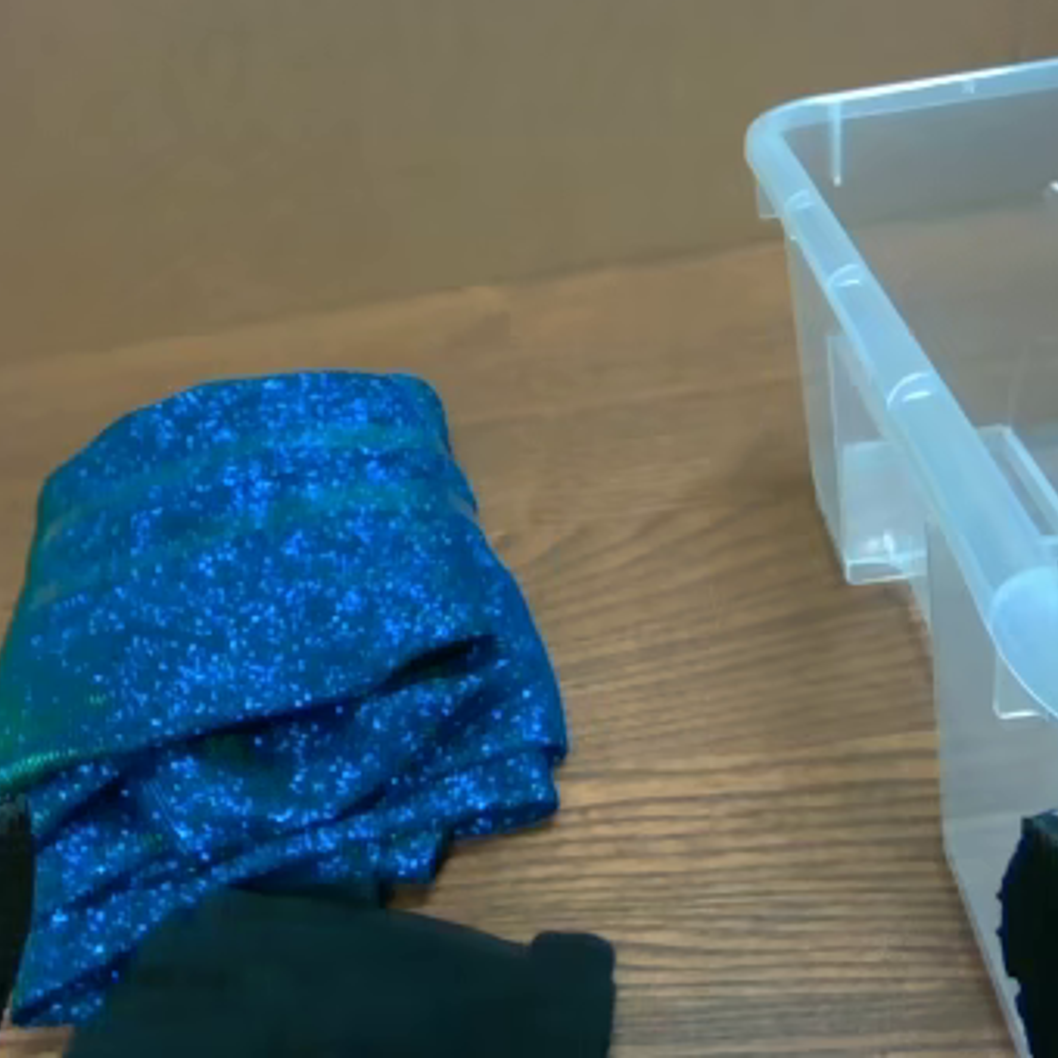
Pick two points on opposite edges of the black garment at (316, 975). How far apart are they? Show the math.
Actual span ≈ 11.3 cm
Endpoints: (126, 975), (614, 975)
Span in pixels = 614 - 126 = 488 px
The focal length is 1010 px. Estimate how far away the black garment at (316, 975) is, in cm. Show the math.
Distance from the camera = focal length * actual span / span in pixels = 1010 * 11.3 / 488 = 23.4 cm
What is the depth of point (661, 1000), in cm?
23.2
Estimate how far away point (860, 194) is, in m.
0.33
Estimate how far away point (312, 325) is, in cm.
59.6
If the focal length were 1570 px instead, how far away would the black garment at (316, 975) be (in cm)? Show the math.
Distance from the camera = focal length * actual span / span in pixels = 1570 * 11.3 / 488 = 36.4 cm
